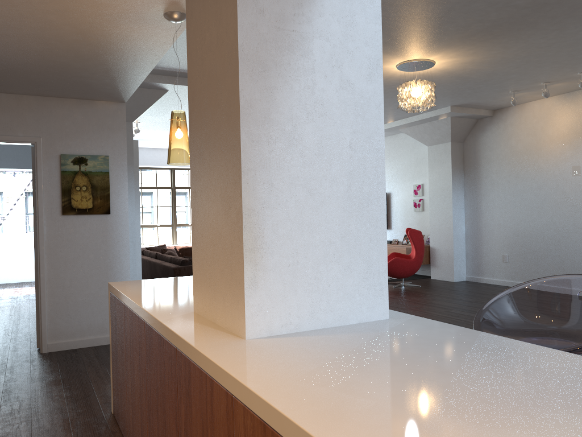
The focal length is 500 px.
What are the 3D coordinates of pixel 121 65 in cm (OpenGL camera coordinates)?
(-135, 122, -400)

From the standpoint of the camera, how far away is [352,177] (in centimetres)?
188

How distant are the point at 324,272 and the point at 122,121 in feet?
13.5

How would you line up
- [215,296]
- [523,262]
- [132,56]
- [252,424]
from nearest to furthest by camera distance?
[252,424] < [215,296] < [132,56] < [523,262]

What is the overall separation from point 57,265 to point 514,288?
4.35 metres

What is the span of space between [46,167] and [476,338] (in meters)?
4.56

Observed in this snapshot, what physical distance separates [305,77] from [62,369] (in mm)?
3714

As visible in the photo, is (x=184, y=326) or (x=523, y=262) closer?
(x=184, y=326)

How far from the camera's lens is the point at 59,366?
174 inches

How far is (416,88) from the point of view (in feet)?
19.1

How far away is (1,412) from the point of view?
3.39 meters

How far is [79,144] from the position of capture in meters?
5.08

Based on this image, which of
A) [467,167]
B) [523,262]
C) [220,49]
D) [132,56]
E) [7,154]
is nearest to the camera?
[220,49]

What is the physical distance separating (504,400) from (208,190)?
1.30m

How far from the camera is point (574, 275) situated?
1957 millimetres

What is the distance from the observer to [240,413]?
4.15ft

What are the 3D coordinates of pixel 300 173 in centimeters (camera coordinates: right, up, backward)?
(3, 16, -178)

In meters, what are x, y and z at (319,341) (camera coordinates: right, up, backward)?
(0.09, -0.40, -1.64)

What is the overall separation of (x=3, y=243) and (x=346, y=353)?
11.1 meters

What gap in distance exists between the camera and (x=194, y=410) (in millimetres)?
1630

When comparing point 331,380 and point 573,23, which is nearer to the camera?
point 331,380

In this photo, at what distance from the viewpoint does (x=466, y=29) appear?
4761 mm

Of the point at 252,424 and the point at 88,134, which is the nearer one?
the point at 252,424
